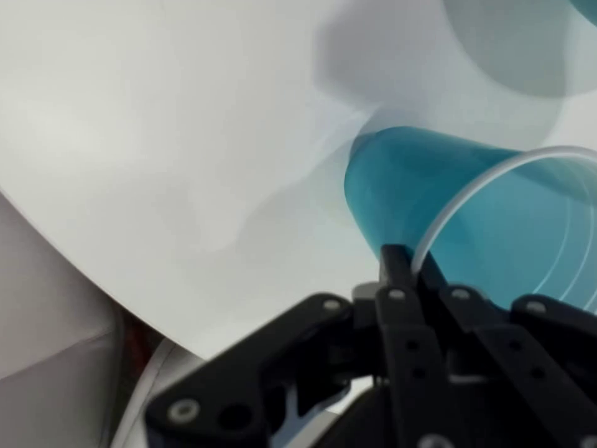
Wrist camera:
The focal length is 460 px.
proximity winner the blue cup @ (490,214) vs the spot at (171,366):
the blue cup @ (490,214)
